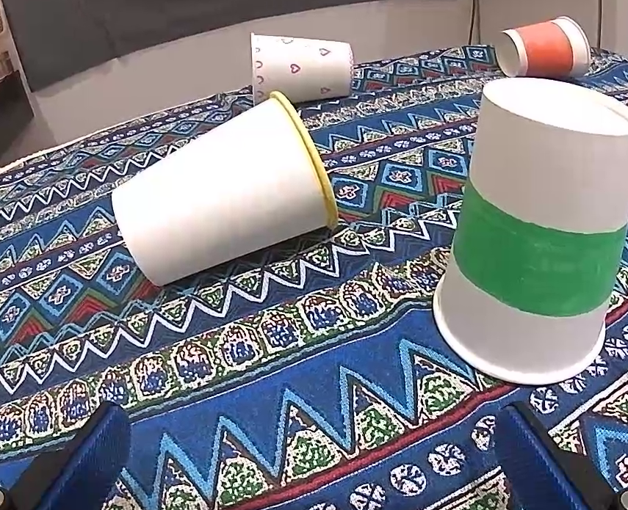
The direct distance between the surface at (x=55, y=175) and the surface at (x=97, y=360) works out to 264 mm.
The distance separating the surface at (x=457, y=176) and the surface at (x=48, y=399) is roughly 250 mm.
The distance from the camera to the surface at (x=55, y=175) minus the distance to the surface at (x=62, y=368) comes out to 190 mm.
Of the surface at (x=149, y=5) and the surface at (x=48, y=399), the camera is closer to the surface at (x=48, y=399).
The depth at the surface at (x=97, y=360) is 179 mm.
